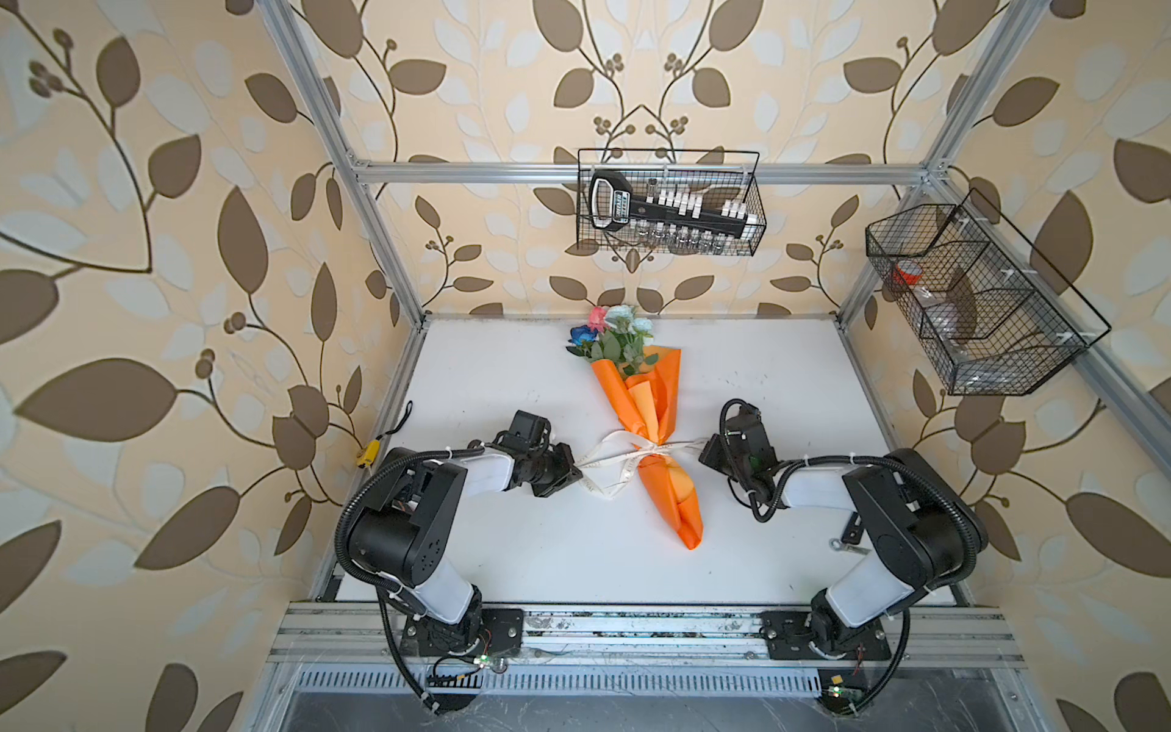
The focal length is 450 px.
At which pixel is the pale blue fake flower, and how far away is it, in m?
(628, 333), 1.161 m
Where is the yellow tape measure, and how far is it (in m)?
(371, 453), 0.982 m
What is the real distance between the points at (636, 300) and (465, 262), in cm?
45.8
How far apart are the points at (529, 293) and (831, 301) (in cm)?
82.5
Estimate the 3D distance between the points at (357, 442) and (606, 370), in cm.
57.8
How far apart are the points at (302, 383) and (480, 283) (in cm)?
49.6
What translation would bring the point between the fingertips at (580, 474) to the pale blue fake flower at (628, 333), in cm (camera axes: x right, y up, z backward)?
11.2, 31.0, -22.3
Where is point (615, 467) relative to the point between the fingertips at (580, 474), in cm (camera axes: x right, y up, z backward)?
7.1, 1.7, 0.5
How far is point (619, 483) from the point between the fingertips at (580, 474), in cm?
8.3
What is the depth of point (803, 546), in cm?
84.3
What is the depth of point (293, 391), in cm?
79.0
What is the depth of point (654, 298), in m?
1.23
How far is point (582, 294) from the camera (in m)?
1.21
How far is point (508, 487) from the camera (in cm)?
69.0
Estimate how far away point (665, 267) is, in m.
1.15
